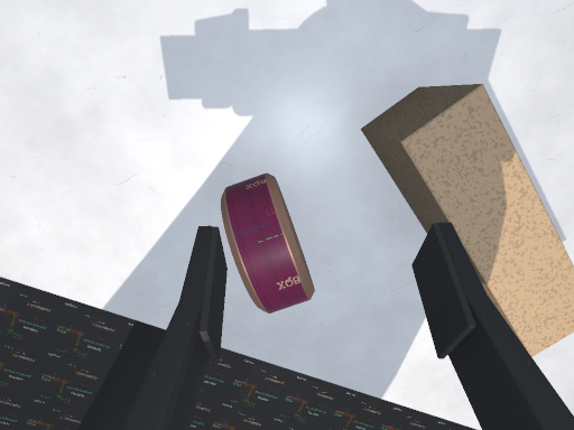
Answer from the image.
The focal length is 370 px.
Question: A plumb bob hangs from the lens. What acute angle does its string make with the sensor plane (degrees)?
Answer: 72°

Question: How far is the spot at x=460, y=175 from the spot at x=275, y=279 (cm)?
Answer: 11.3 cm

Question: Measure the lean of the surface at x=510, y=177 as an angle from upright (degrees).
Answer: 90°

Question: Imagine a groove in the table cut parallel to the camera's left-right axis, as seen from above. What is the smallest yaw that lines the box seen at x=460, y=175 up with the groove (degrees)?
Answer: 54°

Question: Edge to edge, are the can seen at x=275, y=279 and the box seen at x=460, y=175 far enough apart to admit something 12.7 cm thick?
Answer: No

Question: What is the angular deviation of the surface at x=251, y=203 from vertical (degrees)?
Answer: 34°

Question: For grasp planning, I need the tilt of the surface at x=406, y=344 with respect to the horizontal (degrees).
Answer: 0°

